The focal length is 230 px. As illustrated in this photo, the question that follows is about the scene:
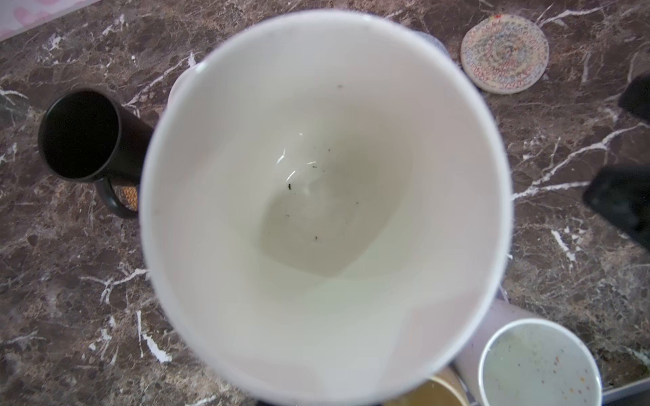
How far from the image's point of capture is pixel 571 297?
26.6cm

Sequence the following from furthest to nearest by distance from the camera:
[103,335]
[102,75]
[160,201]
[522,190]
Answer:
[102,75]
[103,335]
[522,190]
[160,201]

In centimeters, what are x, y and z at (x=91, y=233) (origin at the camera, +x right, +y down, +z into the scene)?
(-32.3, 4.1, 32.6)

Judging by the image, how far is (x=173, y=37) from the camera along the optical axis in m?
0.351

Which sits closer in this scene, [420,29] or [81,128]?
[81,128]

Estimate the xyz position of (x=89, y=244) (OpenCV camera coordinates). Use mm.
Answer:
(-324, 56, 324)

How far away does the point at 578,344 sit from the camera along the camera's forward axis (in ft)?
0.573

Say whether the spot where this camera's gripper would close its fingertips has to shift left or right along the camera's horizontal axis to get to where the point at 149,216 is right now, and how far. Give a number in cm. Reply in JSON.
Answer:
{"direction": "left", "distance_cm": 3.5}

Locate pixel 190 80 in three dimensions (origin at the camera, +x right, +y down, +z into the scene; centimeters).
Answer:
(-2.7, -2.5, 4.9)

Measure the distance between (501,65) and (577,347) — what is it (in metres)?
0.301

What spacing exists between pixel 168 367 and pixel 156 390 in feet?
0.100

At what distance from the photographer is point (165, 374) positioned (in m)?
0.295

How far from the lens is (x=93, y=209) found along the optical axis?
1.081 feet

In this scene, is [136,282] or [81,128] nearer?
[81,128]

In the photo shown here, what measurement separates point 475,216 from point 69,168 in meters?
0.349

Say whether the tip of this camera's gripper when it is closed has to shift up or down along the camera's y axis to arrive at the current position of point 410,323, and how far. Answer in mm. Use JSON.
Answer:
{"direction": "up", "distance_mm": 21}

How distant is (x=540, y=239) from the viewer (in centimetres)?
27.6

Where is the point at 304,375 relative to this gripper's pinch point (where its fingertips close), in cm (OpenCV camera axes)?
(-0.2, -1.3, -4.0)

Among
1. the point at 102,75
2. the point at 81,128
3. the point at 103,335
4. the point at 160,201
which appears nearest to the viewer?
the point at 160,201

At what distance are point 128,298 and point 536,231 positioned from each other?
533 mm

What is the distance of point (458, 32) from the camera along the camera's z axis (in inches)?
12.34

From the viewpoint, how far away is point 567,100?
291 mm

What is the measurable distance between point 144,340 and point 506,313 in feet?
1.362

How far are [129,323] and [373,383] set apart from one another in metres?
0.386

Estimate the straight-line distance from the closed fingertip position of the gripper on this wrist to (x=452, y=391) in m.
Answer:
0.171

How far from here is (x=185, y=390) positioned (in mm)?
291

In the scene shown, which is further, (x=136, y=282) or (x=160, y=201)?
(x=136, y=282)
